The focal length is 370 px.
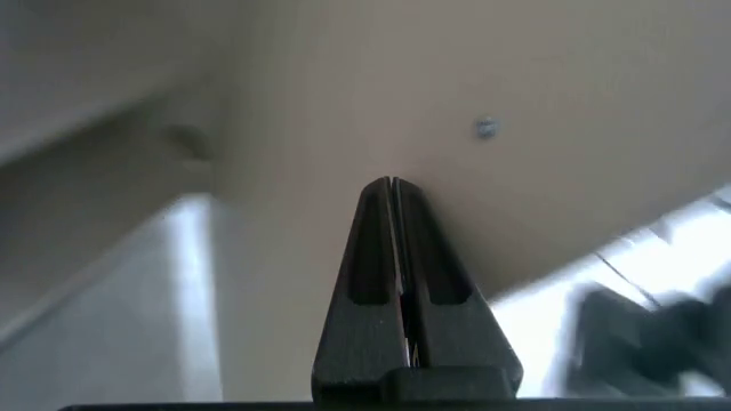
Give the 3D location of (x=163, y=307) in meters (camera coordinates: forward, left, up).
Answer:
(0.621, 0.338, -0.165)

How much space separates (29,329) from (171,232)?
239 mm

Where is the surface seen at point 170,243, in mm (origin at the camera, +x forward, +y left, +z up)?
(671, 352, -62)

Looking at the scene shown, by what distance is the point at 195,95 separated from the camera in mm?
463

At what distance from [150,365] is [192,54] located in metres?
0.471

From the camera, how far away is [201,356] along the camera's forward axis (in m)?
0.628

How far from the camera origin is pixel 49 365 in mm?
520

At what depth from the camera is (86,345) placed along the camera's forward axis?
55.0 centimetres

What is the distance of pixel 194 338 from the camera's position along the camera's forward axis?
63.2 centimetres

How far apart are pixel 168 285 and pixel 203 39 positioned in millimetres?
429

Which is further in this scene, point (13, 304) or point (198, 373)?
point (198, 373)

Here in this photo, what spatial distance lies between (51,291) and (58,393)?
0.182 meters

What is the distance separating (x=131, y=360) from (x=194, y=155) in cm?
33.1

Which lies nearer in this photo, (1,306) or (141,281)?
(1,306)

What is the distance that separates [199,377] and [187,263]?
0.650 feet

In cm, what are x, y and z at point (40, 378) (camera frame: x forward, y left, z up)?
(51.0, 45.0, -23.5)

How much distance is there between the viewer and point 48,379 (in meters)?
0.513

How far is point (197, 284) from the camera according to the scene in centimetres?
66.8

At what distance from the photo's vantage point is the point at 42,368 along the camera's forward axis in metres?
0.516

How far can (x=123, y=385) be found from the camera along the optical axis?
54.9 cm
